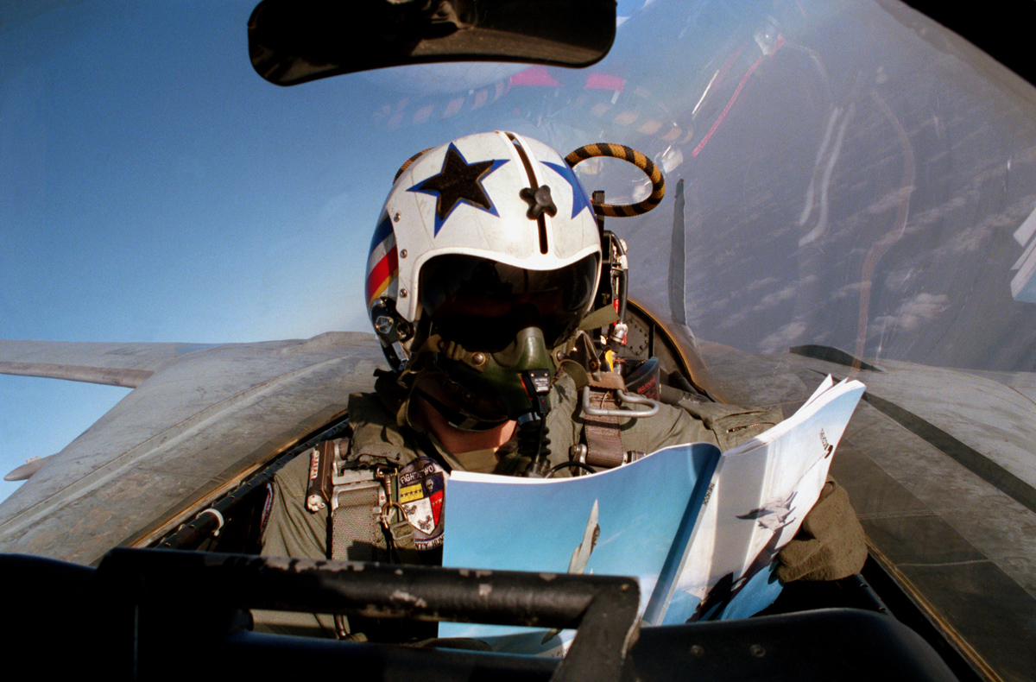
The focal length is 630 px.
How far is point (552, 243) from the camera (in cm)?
65.6
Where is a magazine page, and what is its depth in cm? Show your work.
Pixel: (576, 530)
Opposite edges: (444, 565), (706, 489)
Apparent span = √((706 − 444)² + (565 − 489)²) = 273 px
Actual span ≈ 19.9 cm
Distance from the camera = focal length × actual span ÷ apparent span = 630 × 19.9 ÷ 273 = 45.9 cm
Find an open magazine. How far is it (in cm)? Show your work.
Pixel: (653, 522)
Opposite edges: (442, 563), (824, 479)
Apparent span = √((824 − 442)² + (563 − 479)²) = 391 px
Actual span ≈ 31.0 cm
Distance from the camera = focal length × actual span ÷ apparent span = 630 × 31.0 ÷ 391 = 49.9 cm
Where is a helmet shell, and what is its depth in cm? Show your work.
Pixel: (477, 215)
Opposite edges: (372, 246), (581, 186)
Apparent span = √((581 − 372)² + (246 − 186)²) = 217 px
Actual span ≈ 23.6 cm
Distance from the camera = focal length × actual span ÷ apparent span = 630 × 23.6 ÷ 217 = 68.5 cm
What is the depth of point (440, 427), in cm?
73.7
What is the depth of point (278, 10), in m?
0.399
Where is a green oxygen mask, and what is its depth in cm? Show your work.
Pixel: (499, 378)
Opposite edges: (446, 382), (553, 375)
Apparent span = √((553 − 446)² + (382 − 375)²) = 107 px
Actual span ≈ 11.3 cm
Distance from the camera = focal length × actual span ÷ apparent span = 630 × 11.3 ÷ 107 = 66.5 cm
